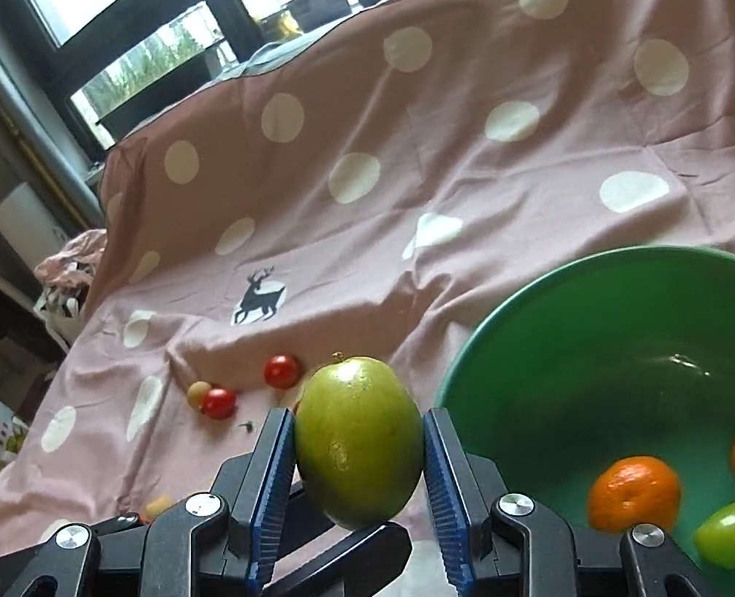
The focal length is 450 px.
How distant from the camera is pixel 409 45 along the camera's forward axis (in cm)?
52.7

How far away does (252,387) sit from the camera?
1.252 feet

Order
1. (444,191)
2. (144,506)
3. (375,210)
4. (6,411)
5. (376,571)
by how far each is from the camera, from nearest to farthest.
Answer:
(376,571), (144,506), (444,191), (375,210), (6,411)

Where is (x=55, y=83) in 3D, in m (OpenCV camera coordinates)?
(-1.006, -0.702, 1.078)

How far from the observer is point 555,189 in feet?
1.300

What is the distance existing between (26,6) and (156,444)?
1476 millimetres

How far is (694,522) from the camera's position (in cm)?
16.0

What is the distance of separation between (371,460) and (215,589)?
0.048 m

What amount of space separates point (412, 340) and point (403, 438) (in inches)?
7.91

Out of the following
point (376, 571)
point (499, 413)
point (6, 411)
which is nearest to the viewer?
point (376, 571)

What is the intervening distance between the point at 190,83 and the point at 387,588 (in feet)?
4.618

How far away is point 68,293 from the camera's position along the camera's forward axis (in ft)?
2.382

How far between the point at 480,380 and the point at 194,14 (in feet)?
4.335

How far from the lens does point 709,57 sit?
1.088ft

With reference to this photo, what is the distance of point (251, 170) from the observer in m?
0.625

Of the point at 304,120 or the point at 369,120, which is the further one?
the point at 304,120

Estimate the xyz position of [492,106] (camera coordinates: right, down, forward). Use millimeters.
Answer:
(149, -229, 488)

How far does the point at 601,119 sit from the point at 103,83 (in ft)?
4.715

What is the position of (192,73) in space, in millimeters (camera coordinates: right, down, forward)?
(-532, -693, 1185)

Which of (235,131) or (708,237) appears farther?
(235,131)

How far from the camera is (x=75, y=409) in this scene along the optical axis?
0.471 m

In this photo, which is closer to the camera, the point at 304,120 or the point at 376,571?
the point at 376,571

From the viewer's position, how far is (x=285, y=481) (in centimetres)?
9.7
